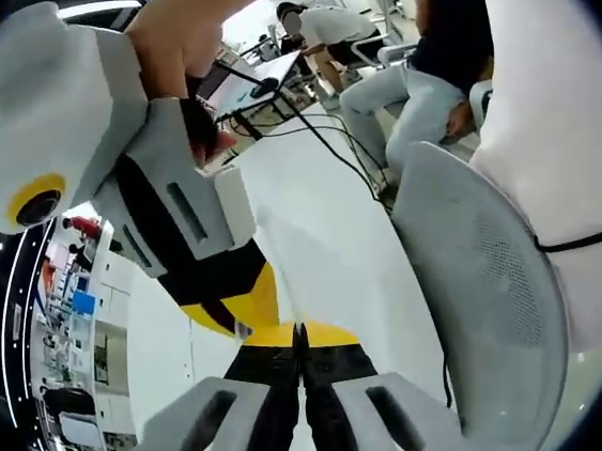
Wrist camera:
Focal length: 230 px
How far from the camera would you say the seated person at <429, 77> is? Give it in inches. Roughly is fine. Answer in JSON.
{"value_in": 21}

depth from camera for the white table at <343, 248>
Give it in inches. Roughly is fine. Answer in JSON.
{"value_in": 16}

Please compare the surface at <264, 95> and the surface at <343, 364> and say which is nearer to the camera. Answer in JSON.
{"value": "surface at <343, 364>"}

